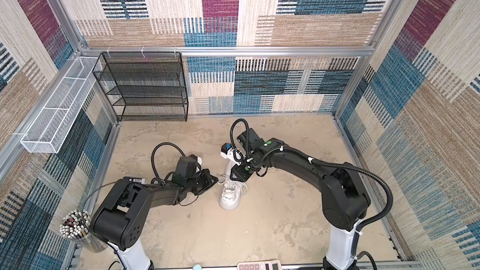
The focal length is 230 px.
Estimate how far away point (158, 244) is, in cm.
83.3
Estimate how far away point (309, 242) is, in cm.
83.1
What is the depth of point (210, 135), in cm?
114.9
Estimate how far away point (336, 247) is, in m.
0.61
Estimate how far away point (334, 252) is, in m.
0.62
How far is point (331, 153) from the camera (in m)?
1.07
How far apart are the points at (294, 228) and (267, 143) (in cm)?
38.2
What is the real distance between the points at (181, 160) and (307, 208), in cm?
52.8
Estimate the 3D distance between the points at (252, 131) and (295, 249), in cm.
44.8
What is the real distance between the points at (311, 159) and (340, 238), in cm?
21.2
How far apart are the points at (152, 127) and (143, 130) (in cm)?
4.5
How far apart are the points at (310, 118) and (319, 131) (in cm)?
10.0
